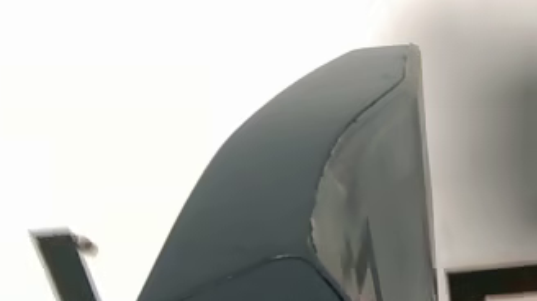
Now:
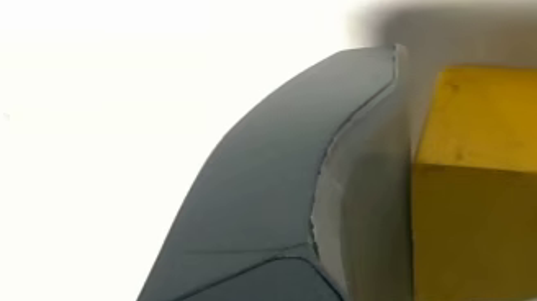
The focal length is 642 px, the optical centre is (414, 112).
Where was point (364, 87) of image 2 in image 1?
moved
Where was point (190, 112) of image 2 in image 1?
out of view
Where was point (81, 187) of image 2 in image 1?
out of view
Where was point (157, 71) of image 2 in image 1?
out of view
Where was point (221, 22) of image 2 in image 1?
out of view
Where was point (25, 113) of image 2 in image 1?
out of view
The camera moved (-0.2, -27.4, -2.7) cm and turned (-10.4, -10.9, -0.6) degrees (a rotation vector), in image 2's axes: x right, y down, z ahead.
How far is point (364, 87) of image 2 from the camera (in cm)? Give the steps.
Same point in image 1: it moved, so can't triangulate
Estimated depth ≈ 10.4 cm
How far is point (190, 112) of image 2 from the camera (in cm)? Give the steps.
Same point in image 1: out of view, so can't triangulate
Estimated depth ≈ 16.9 cm
